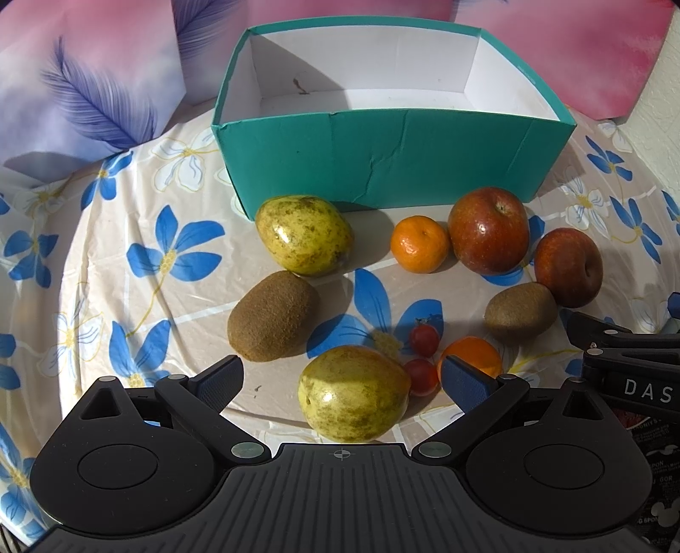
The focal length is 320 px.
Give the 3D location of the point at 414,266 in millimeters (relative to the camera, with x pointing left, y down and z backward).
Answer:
(-55, -11, -229)

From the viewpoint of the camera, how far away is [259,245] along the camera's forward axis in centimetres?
26.0

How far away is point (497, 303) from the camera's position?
0.207 meters

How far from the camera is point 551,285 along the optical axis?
212mm

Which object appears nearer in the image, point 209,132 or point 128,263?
point 128,263

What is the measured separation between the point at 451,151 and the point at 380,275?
0.359 ft

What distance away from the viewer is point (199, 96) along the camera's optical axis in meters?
0.349

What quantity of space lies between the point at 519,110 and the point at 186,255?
0.367m

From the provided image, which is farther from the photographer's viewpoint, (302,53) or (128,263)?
(302,53)

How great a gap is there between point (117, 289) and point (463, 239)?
0.302 metres

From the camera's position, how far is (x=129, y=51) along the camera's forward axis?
0.228 metres

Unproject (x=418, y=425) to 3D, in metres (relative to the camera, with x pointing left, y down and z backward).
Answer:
(-0.054, 0.100, -0.199)

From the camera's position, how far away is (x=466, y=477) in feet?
0.166

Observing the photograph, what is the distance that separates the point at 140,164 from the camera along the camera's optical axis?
1.012 ft

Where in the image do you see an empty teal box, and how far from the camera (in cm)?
(395, 158), 20.9 cm

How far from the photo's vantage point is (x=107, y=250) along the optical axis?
261 mm

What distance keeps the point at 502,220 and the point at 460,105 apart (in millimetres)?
232

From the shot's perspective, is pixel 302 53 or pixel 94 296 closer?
pixel 94 296
